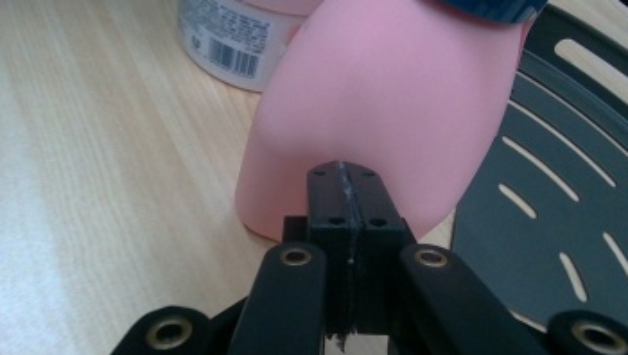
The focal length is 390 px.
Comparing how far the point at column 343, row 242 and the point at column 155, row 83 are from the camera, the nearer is the point at column 343, row 242.
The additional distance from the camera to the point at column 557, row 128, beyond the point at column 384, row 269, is 19.1 cm.
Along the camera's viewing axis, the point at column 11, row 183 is 14.4 cm out.
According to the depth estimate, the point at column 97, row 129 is 16.8 cm from the camera.
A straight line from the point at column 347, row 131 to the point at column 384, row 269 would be 3.7 cm long.
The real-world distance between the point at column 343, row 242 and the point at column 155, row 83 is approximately 15.4 cm.
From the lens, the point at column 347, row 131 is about 9.9 cm away.
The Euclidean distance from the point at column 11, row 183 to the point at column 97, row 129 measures 3.9 cm.
